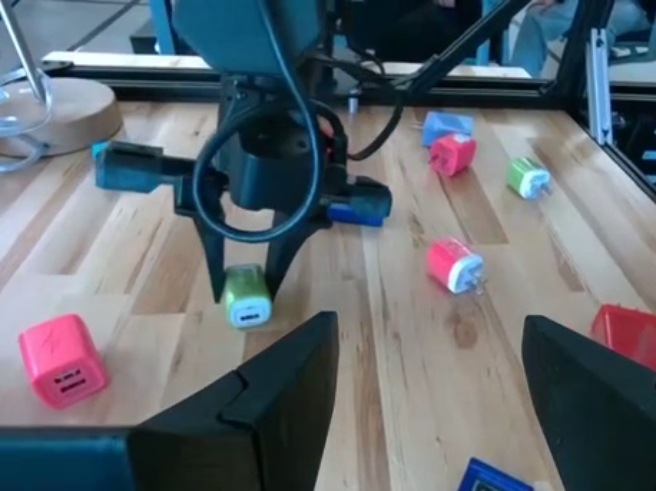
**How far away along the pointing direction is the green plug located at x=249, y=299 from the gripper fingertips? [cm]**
Around 18.9 cm forward.

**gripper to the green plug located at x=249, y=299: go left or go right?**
Left!

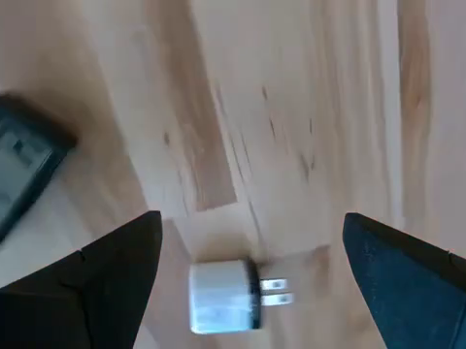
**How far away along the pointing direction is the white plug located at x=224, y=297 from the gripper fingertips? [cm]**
Around 2.4 cm forward.

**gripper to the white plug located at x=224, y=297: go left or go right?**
Left!

